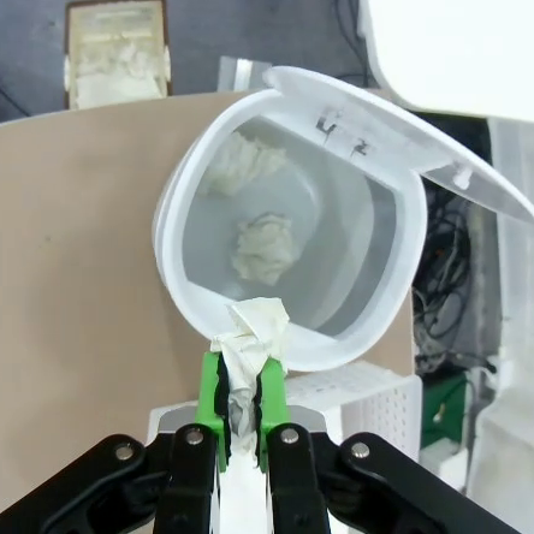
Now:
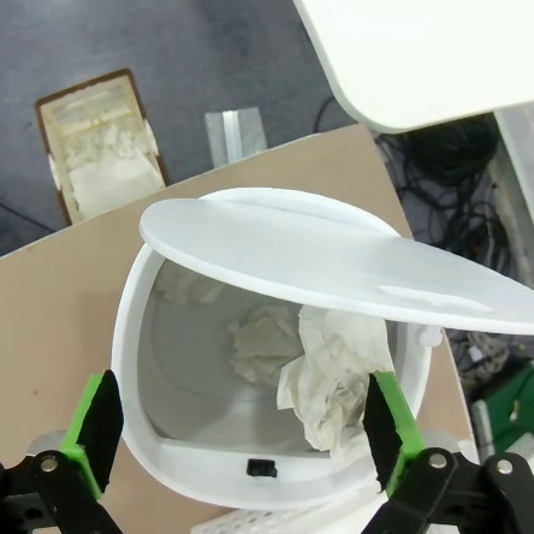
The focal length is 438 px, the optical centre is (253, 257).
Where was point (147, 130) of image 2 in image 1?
[165, 56]
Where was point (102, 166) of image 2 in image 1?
[111, 79]
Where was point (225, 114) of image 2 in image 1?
[240, 62]
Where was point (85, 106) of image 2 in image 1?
[112, 19]
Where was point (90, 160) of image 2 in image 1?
[101, 71]
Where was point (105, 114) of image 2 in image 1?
[127, 32]
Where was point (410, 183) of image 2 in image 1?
hidden
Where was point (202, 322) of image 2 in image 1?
[216, 214]
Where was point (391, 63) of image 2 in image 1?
[423, 51]
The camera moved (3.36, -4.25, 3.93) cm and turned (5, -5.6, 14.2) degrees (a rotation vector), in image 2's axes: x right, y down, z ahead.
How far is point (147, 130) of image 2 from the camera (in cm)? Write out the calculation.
Match in image 1: (165, 56)
Lens distortion: too large to triangulate
Estimated depth: about 98.6 cm
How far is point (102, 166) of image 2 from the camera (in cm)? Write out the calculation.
Match in image 1: (111, 79)
Lens distortion: too large to triangulate
Estimated depth: about 105.3 cm
